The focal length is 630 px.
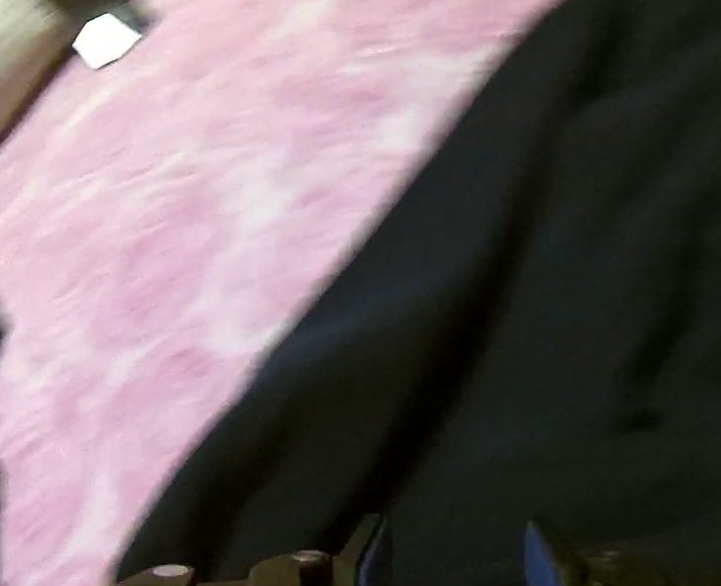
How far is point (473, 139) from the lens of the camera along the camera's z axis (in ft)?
1.157

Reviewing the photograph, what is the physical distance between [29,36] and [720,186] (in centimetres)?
74.4

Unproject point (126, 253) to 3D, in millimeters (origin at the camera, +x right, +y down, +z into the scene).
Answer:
(-178, -34, 460)

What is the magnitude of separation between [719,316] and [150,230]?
0.382 metres

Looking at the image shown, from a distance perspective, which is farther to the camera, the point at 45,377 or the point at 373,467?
the point at 45,377

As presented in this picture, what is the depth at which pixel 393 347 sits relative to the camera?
286mm

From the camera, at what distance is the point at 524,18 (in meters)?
0.419

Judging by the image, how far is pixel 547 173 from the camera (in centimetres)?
32.1

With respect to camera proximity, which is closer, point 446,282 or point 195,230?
point 446,282

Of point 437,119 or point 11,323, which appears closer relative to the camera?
point 437,119

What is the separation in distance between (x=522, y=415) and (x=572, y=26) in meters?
0.261

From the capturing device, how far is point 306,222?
39.4cm

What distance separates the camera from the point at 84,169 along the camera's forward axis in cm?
55.3

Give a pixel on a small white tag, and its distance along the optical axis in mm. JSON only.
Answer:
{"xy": [104, 41], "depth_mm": 657}

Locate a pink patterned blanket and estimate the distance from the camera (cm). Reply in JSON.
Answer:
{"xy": [270, 143], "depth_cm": 44.8}

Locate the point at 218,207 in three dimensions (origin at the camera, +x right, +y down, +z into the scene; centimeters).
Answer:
(-10.0, -6.2, 43.7)

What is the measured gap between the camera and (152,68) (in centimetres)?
59.4

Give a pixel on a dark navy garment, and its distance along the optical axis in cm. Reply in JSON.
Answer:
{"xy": [684, 277], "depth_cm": 26.1}

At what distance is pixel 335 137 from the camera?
42.4cm

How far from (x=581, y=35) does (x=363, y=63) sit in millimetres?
163
